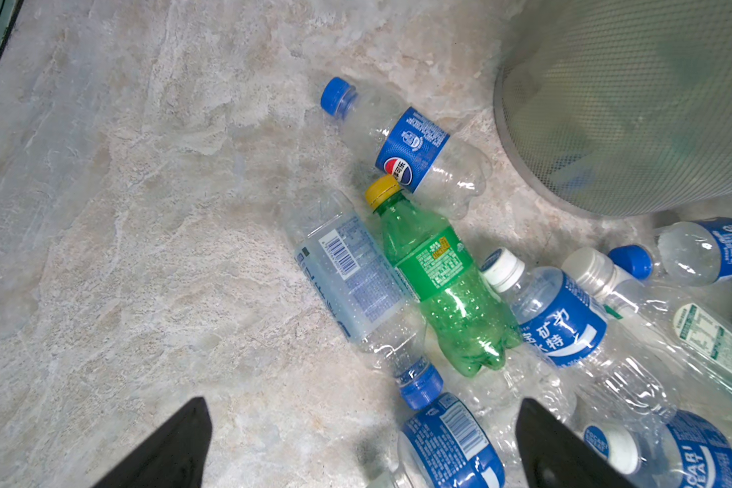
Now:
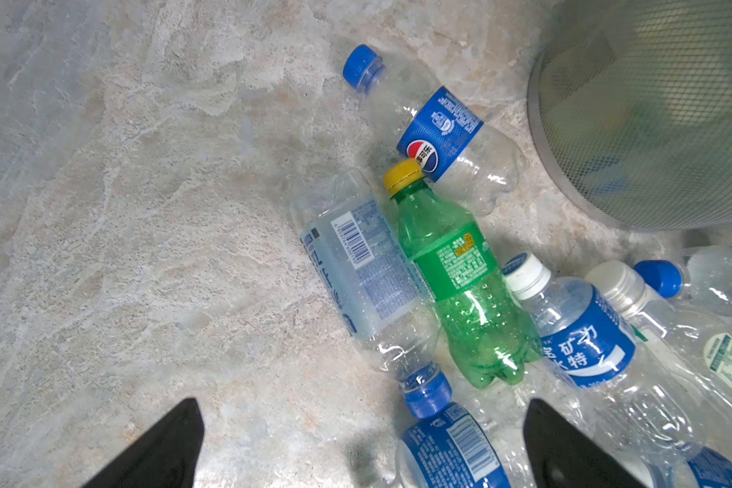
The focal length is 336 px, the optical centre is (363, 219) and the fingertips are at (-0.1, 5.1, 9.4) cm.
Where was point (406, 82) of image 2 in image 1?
[377, 106]
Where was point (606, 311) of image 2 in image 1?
[576, 294]
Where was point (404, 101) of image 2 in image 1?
[375, 124]
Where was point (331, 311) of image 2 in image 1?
[329, 321]
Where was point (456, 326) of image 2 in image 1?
[441, 321]
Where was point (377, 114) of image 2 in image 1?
[355, 136]
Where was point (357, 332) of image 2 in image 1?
[351, 336]
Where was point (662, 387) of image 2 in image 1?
[634, 359]
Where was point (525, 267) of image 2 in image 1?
[501, 262]
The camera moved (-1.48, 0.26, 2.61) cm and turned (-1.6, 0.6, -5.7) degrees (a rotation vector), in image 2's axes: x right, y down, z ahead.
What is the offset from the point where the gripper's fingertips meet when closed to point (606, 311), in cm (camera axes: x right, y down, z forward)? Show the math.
Same point in image 1: (576, 294)
Lens distortion: small
Corrected for the turn = (576, 294) rotated by (1.6, -0.6, 5.7) degrees = (562, 304)
Shift in x = 562 - 606 = -44 px
Pixels from centre = 562 - 363 = 199 px
Depth = (focal length · move right - pixels from centre · move ahead) / shift = (336 · (-1.48) - 199 · 2.61) / (-44) = (-497.28 - 519.39) / (-44) = -1016.67 / (-44) = 23.1 cm
Right of the camera ≈ 16.8 cm
Down from the camera ≈ 5.9 cm
Offset = (right, down, depth) - fingertips = (16.8, 5.9, 23.1) - (-0.1, 5.1, 9.4) = (16.9, 0.8, 13.7) cm
Between the fingers? no
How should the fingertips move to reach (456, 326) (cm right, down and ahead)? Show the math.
Same point in image 1: (441, 321)
Lens distortion: small
Corrected for the turn = (441, 321) rotated by (1.6, -0.6, 5.7) degrees = (427, 318)
Shift in x = 427 - 456 = -29 px
Pixels from centre = 427 - 363 = 64 px
Depth = (focal length · move right - pixels from centre · move ahead) / shift = (336 · (-1.48) - 64 · 2.61) / (-29) = (-497.28 - 167.04) / (-29) = -664.32 / (-29) = 22.9 cm
Right of the camera ≈ 6.4 cm
Down from the camera ≈ 6.8 cm
Offset = (right, down, depth) - fingertips = (6.4, 6.8, 22.9) - (-0.1, 5.1, 9.4) = (6.5, 1.7, 13.5) cm
Between the fingers? no
